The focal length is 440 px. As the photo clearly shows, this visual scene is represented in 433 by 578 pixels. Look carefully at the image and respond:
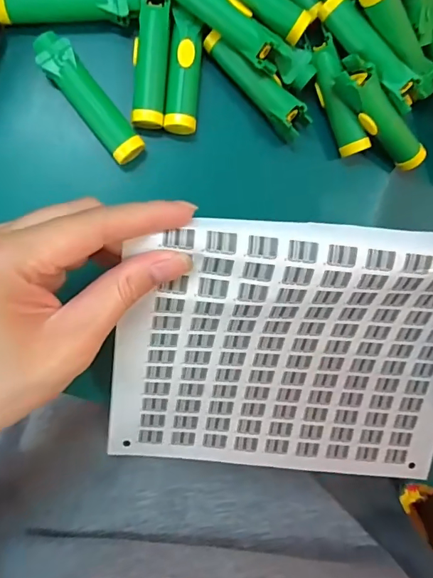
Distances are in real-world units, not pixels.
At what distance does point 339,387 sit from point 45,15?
0.281 m

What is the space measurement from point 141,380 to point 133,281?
8.3 centimetres

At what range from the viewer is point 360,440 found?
0.293 m

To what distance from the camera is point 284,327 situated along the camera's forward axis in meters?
0.244

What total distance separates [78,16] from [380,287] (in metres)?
0.230

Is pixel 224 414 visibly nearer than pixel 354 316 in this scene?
No

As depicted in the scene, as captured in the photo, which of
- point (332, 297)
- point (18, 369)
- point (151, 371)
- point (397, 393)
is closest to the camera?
point (18, 369)

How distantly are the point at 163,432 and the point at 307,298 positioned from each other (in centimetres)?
12.7

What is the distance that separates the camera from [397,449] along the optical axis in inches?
11.73

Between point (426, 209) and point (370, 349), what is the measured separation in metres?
0.121

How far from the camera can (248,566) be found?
0.840 feet

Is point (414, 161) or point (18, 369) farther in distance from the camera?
point (414, 161)

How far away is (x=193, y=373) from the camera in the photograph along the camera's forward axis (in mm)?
260

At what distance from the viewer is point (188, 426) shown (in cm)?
28.2

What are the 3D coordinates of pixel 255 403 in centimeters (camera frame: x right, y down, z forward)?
(2.4, 6.9, 27.8)

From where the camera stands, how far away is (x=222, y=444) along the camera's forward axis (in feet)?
0.949

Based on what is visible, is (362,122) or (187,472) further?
(187,472)

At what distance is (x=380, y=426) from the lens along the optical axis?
0.950 feet

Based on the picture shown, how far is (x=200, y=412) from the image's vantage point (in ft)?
0.912

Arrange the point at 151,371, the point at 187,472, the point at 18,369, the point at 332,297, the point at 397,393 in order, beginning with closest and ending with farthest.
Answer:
1. the point at 18,369
2. the point at 332,297
3. the point at 151,371
4. the point at 397,393
5. the point at 187,472

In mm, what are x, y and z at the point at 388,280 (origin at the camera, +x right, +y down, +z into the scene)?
(88, -5, 225)

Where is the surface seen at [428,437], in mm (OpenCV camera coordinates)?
(138, 96, 296)

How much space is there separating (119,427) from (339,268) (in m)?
0.165
